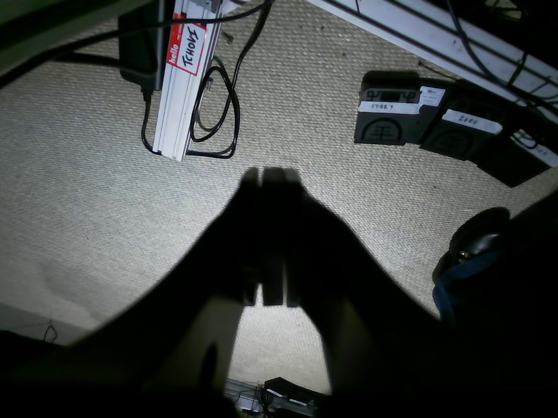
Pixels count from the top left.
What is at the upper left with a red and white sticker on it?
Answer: It is a silver metal rail with a name sticker on it.
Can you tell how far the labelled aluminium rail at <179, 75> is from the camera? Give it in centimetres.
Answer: around 51.8 cm
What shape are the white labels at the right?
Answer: Long, thin rectangles.
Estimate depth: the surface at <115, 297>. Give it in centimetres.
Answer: around 119.6 cm
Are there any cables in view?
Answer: Yes, several black ones.
